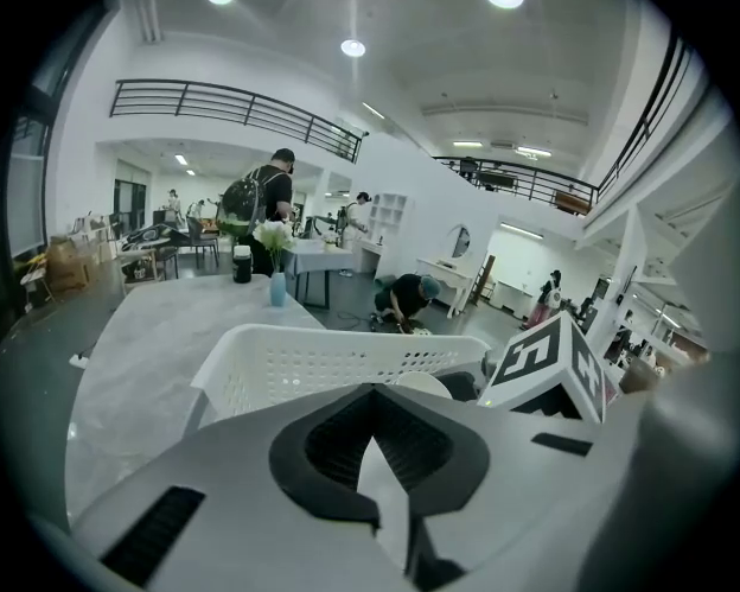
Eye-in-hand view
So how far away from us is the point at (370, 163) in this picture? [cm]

387.1 centimeters

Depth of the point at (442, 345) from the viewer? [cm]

25.3 centimeters

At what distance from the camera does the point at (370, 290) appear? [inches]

126.3 inches

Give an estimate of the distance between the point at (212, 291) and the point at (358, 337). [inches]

27.7 inches

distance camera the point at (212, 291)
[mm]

570 millimeters

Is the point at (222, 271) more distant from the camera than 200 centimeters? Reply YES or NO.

YES

